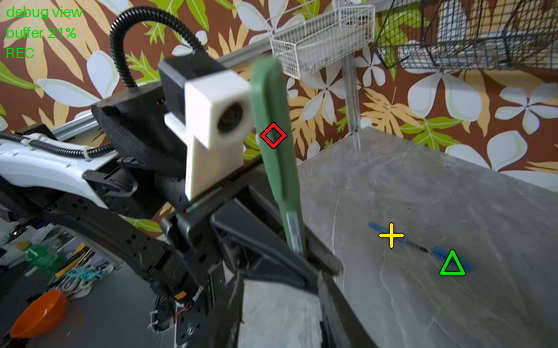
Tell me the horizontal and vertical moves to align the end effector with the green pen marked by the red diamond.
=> The in-plane displacement between the gripper axis and the green pen marked by the red diamond amounts to 2 mm to the left and 67 mm up.
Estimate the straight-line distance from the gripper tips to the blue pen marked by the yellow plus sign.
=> The gap from the gripper tips to the blue pen marked by the yellow plus sign is around 436 mm.
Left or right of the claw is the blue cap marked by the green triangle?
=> Aligning the TCP with the blue cap marked by the green triangle requires a shift to the right.
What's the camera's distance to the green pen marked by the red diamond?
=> The z-distance from the camera to the green pen marked by the red diamond is 75 mm.
